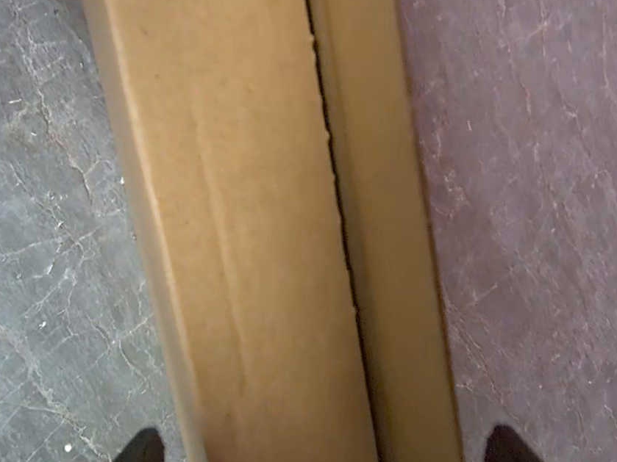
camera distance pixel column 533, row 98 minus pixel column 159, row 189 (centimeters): 24.7
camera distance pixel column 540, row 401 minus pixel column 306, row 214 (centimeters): 28.2
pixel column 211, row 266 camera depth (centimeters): 10.0
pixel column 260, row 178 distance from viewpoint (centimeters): 10.0
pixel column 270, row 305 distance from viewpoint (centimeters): 10.6
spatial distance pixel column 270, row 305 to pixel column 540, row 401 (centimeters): 35.1
